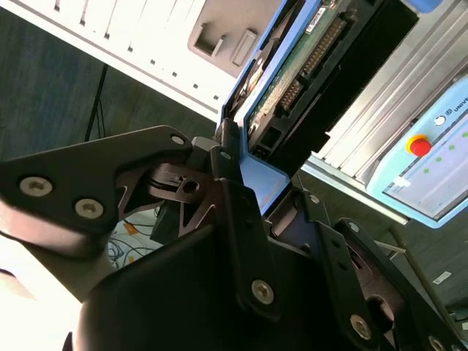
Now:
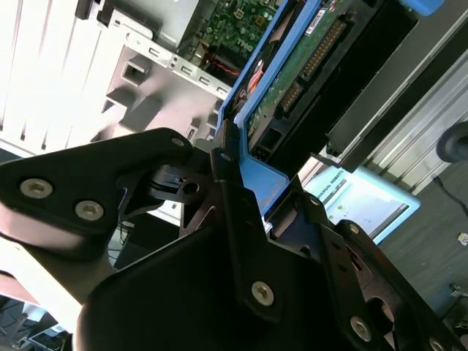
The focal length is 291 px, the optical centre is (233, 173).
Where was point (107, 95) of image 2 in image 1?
out of view
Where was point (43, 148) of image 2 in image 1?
[129, 50]
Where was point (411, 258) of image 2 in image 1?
[454, 236]
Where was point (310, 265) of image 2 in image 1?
on the gripper
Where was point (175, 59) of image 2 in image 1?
out of view
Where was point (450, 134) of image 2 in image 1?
out of view
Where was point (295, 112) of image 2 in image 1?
moved
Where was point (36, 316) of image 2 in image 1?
hidden
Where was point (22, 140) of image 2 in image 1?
[105, 38]
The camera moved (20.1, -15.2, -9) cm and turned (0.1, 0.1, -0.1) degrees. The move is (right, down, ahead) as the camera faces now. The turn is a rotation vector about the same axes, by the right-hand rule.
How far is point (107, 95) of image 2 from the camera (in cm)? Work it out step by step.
Same point in image 1: out of view, so can't triangulate
Depth ~ 46.1 cm
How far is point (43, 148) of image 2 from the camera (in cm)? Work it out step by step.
Same point in image 1: (129, 50)
Lens distortion: small
Corrected for the turn = (129, 50) rotated by (-0.1, -0.1, 0.1) degrees = (129, 50)
Shift in y = 50 - 148 = -98 px
Pixels from centre = 50 - 173 = -123 px
Depth = (focal length * move down - pixels from centre * move ahead) / shift = (291 * (-15.2) - (-123) * (-9)) / (-98) = (-4423.2 - 1107) / (-98) = -5530.2 / (-98) = 56.4 cm
